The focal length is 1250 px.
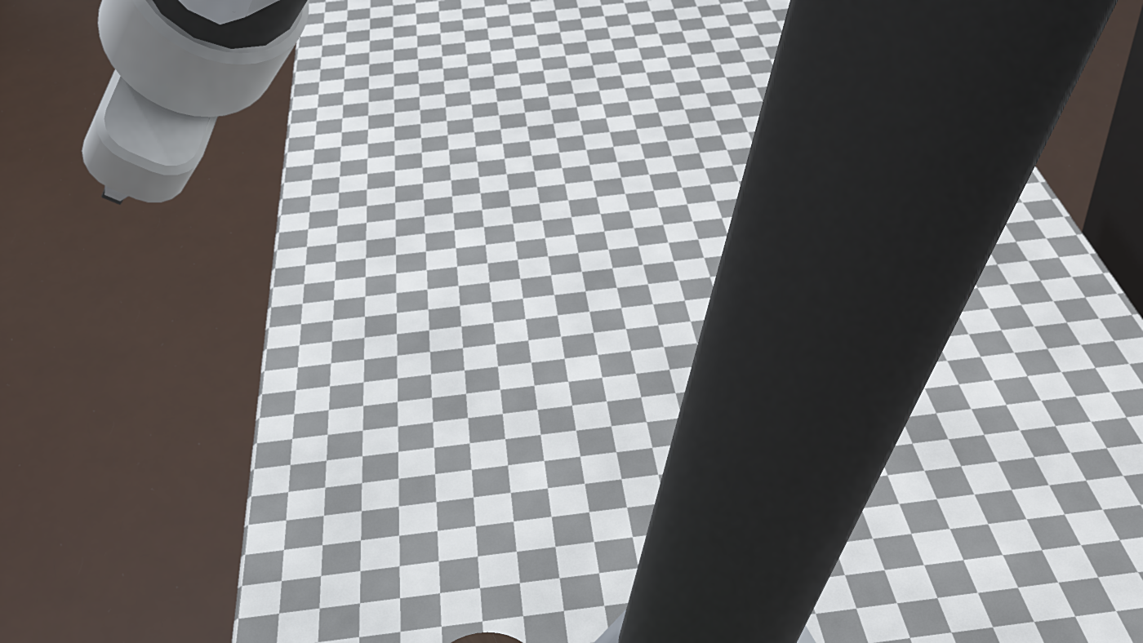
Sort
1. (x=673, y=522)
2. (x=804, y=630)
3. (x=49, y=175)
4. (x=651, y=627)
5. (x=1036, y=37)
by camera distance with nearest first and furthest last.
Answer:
(x=1036, y=37) → (x=673, y=522) → (x=651, y=627) → (x=804, y=630) → (x=49, y=175)

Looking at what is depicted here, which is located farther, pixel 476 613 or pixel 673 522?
pixel 476 613

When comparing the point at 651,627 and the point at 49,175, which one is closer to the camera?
the point at 651,627

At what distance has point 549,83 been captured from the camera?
1.100 m

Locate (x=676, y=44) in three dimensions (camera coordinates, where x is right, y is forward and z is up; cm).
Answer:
(9.5, 114.0, 25.2)

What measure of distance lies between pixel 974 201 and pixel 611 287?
62.6 cm

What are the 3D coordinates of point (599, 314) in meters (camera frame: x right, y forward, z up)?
(0.019, 0.864, 0.005)

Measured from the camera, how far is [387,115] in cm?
107.5

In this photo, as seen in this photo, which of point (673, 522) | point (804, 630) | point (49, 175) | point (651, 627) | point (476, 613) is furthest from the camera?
point (49, 175)

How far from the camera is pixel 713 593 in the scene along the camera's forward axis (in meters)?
0.390

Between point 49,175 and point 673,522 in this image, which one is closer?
point 673,522

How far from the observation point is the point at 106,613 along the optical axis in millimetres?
1574

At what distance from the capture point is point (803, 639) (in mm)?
498

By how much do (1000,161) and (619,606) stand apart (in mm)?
470

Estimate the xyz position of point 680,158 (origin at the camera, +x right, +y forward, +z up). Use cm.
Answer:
(8.7, 100.1, 13.0)

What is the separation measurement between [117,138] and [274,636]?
313 millimetres

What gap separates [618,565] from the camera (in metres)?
0.702

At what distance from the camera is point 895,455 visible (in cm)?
75.2

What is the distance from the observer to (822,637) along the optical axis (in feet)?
2.164

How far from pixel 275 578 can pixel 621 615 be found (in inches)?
10.62

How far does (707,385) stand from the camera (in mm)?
340

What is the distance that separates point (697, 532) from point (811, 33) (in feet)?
0.567

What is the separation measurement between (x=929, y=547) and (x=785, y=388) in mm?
428
